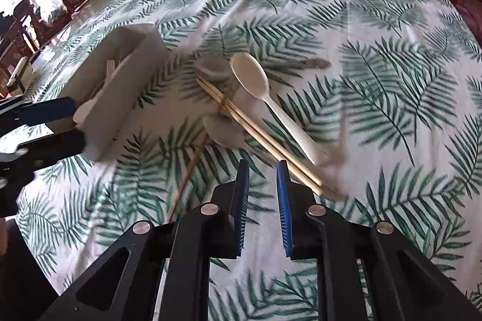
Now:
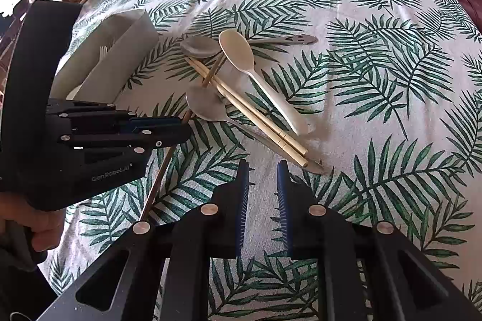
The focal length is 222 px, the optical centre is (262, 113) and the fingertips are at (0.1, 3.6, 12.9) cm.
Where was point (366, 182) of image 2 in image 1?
[377, 208]
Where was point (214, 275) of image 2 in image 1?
[238, 295]
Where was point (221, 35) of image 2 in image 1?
[233, 59]
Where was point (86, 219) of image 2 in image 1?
[101, 241]
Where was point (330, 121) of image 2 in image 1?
[344, 149]
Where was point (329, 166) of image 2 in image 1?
[344, 194]
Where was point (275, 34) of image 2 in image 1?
[289, 56]
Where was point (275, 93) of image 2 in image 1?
[291, 121]
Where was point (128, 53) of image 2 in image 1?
[139, 70]
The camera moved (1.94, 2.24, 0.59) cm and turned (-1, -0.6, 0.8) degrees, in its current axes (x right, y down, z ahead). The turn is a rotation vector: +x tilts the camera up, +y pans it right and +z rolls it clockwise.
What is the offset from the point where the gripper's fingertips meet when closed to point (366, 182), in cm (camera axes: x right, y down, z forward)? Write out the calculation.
Same point in image 1: (377, 208)
Lens distortion: too large to triangulate
Depth by eye: about 15.2 cm
Right of the camera: about 8.1 cm
Down from the camera: about 5.4 cm
Offset = (right, down, depth) - fingertips = (8.1, 5.4, 15.2) - (0.1, 3.6, 12.9) = (8.0, 1.8, 2.3) cm
Is that point where the fingertips would close? no
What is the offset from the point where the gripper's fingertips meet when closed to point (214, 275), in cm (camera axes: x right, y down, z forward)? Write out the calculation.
Same point in image 1: (238, 295)
Lens distortion: too large to triangulate
Depth by eye: about 12.6 cm
Right of the camera: about -3.5 cm
Down from the camera: about 11.8 cm
Offset = (right, down, depth) - fingertips = (-3.5, 11.8, 12.6) - (0.1, 3.6, 12.9) = (-3.6, 8.2, -0.3) cm
Is that point where the fingertips would close? no
